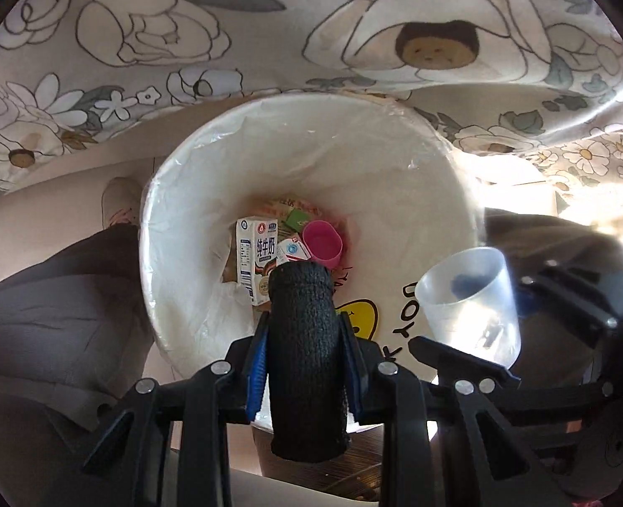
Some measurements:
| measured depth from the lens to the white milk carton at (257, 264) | 0.34 metres. |
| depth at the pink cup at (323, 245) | 0.39 metres. |
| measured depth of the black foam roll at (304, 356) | 0.09 metres. |
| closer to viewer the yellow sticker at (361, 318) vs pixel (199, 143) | Pixel (199, 143). |
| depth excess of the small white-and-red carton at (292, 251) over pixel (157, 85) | 0.28 metres. |
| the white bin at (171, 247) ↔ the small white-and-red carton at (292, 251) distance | 0.24 metres. |
